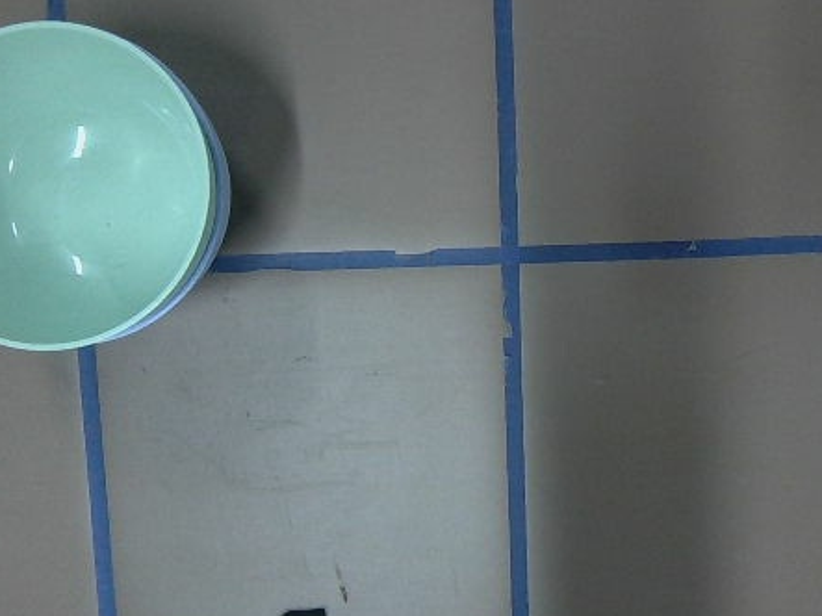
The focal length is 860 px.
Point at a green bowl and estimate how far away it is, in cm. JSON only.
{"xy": [71, 192], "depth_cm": 46.7}
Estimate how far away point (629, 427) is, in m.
0.500
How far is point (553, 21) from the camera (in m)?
0.474
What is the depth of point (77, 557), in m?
0.503
